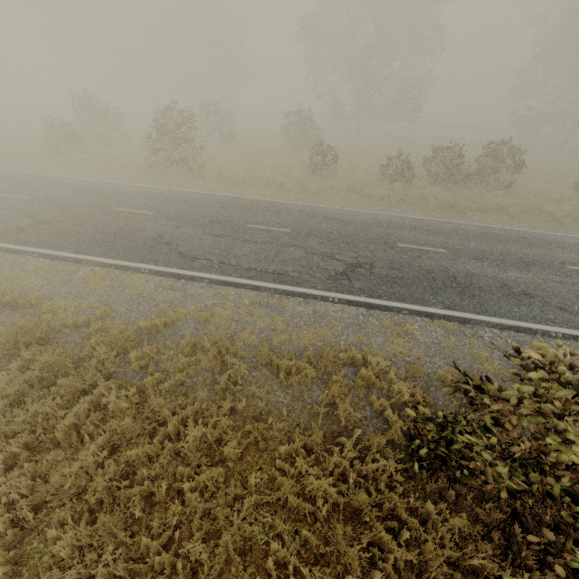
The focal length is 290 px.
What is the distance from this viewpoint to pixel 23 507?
4.03m

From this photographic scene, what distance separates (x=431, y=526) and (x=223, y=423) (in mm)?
3460

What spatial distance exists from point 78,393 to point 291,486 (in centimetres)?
443

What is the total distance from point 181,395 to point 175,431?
62 cm

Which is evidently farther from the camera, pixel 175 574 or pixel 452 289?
pixel 452 289

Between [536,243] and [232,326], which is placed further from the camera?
[536,243]

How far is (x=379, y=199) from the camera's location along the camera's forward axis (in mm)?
16031

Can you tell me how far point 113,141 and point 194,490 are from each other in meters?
27.1

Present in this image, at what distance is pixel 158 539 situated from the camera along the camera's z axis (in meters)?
4.07

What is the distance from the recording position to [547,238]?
12.4m

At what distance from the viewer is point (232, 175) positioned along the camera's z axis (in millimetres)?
17438

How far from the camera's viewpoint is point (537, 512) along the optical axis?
14.4 ft

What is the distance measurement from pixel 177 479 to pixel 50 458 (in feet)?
7.01

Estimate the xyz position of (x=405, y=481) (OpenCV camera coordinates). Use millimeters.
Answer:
(1937, 3204, 4824)

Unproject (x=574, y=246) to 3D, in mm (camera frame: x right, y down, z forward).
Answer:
(11616, -1749, 11781)

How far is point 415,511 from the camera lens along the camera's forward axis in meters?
4.50

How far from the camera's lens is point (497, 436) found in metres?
3.65

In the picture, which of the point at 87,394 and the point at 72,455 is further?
the point at 87,394

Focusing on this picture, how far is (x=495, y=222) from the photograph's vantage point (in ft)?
46.6

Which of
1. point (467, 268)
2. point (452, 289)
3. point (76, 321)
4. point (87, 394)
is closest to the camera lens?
point (87, 394)

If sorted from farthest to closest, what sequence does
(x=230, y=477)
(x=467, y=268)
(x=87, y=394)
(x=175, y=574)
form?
(x=467, y=268), (x=87, y=394), (x=230, y=477), (x=175, y=574)
